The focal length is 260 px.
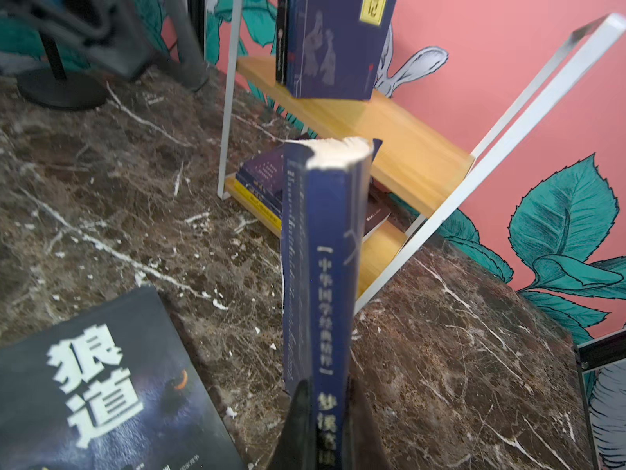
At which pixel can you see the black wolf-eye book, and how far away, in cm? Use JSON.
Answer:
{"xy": [87, 387], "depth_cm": 24.6}

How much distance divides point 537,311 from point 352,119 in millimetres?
568

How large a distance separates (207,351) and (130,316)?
0.287 ft

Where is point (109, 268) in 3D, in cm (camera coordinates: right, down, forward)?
(-24.8, 3.9, 33.4)

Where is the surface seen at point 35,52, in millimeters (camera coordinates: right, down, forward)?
(-534, -330, 548)

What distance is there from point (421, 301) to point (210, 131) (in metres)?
0.529

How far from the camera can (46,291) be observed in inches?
11.77

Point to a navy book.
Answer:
(327,264)

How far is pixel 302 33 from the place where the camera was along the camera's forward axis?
0.273 m

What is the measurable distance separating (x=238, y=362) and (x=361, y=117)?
1.030 feet

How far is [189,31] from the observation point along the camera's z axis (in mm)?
164

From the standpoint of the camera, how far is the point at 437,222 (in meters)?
0.249

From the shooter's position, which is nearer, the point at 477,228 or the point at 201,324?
the point at 201,324

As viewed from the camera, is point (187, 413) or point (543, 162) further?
point (543, 162)

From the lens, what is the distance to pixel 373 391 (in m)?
0.334

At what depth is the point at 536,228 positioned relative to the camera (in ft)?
1.673

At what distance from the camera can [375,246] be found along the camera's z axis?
451 mm

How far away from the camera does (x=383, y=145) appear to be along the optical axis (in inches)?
11.92
